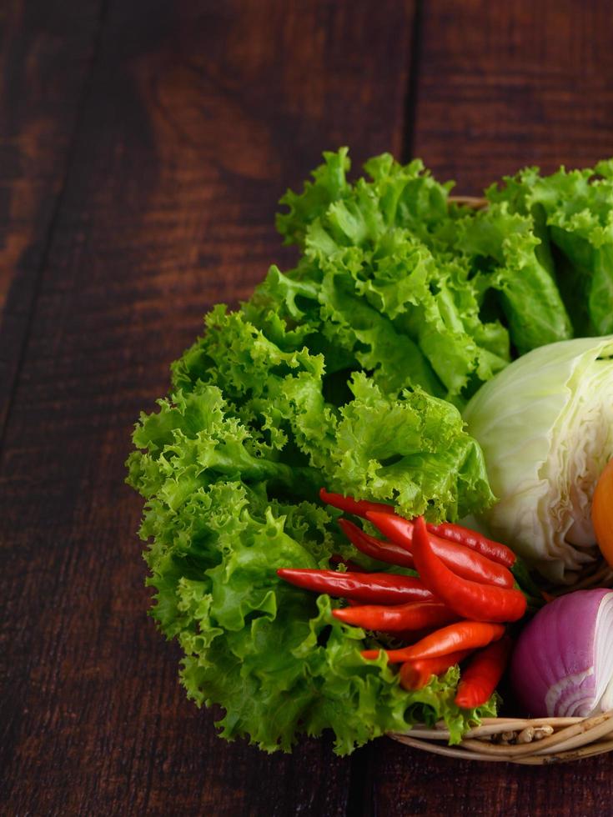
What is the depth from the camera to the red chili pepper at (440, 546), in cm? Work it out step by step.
Edges: (365, 516), (514, 585)
Real span across the line of sight ~ 5.7 cm
Span in the image = sqrt((514 - 365)**2 + (585 - 516)**2) = 164 px
Focal length ~ 2350 px
Distance from the camera = focal length * real span / span in the image = 2350 * 5.7 / 164 = 81.7 cm
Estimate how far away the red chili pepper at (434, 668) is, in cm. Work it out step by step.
Edges: (400, 667), (472, 652)
Real span across the line of sight ~ 2.5 cm
Span in the image = sqrt((472 - 400)**2 + (667 - 652)**2) = 74 px
Distance from the camera = focal length * real span / span in the image = 2350 * 2.5 / 74 = 79.4 cm
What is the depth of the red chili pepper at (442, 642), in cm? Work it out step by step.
Edges: (363, 657), (504, 626)
Real span across the line of sight ~ 4.9 cm
Span in the image = sqrt((504 - 363)**2 + (657 - 626)**2) = 144 px
Distance from the camera = focal length * real span / span in the image = 2350 * 4.9 / 144 = 80.0 cm
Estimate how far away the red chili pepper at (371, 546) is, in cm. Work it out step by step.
Edges: (340, 526), (414, 565)
Real span across the line of sight ~ 2.9 cm
Span in the image = sqrt((414 - 340)**2 + (565 - 526)**2) = 84 px
Distance from the camera = focal length * real span / span in the image = 2350 * 2.9 / 84 = 81.1 cm
